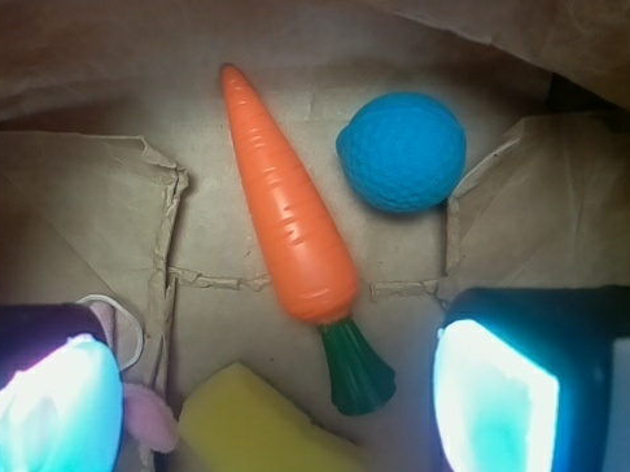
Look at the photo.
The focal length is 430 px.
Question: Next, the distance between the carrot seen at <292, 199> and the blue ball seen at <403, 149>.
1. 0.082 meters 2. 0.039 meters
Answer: 2

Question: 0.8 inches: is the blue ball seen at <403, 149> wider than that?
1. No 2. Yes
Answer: 2

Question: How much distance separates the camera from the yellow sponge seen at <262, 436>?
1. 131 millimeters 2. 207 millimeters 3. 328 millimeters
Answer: 1

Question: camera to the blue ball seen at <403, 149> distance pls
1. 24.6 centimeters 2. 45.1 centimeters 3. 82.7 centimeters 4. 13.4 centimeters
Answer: 4

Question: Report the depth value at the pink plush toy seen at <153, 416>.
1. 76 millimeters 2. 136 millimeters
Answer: 2

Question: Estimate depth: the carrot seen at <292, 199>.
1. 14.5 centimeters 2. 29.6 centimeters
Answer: 1

